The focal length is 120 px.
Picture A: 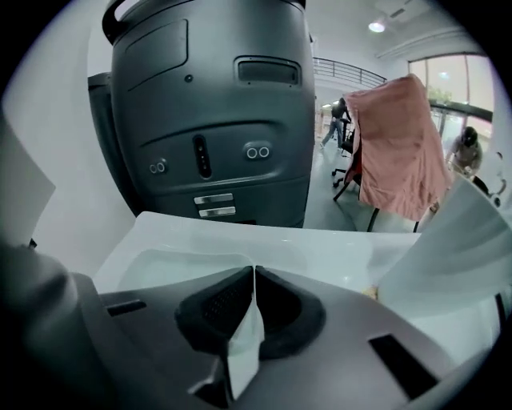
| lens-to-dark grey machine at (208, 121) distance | 18.6 centimeters |
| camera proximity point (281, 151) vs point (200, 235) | Point (200, 235) |
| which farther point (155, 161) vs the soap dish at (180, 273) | Point (155, 161) |
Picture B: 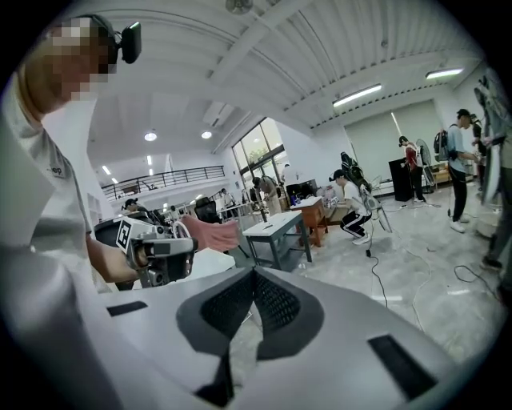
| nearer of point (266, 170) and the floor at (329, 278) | The floor at (329, 278) |
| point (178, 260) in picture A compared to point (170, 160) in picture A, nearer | Point (178, 260) in picture A |
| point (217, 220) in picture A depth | 32.3 centimeters |
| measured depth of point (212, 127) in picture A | 19.4 centimeters |
